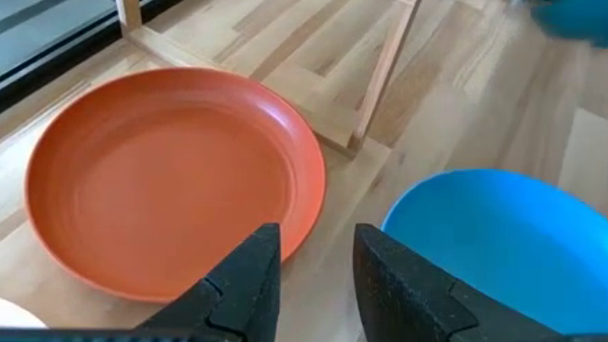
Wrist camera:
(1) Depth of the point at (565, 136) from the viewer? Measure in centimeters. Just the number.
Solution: 42.4
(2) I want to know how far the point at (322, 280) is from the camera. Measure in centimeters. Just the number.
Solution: 29.4
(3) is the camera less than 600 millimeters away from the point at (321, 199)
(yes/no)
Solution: Yes.
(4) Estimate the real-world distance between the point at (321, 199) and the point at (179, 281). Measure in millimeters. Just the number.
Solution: 105
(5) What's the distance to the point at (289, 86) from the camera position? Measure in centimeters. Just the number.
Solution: 41.0
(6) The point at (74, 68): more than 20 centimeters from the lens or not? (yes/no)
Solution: Yes.
